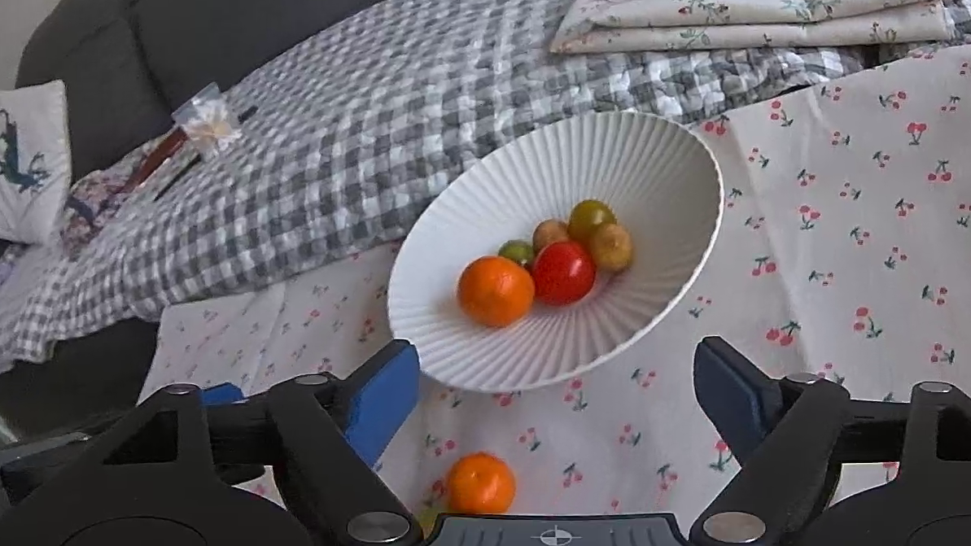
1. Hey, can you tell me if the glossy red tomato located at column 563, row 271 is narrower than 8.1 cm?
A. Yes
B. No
A. Yes
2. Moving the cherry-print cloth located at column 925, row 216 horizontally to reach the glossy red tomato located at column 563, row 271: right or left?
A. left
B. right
A. left
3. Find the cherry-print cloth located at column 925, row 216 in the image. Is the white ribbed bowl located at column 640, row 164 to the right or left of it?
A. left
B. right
A. left
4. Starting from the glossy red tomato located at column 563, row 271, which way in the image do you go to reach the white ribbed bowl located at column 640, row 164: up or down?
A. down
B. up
B. up
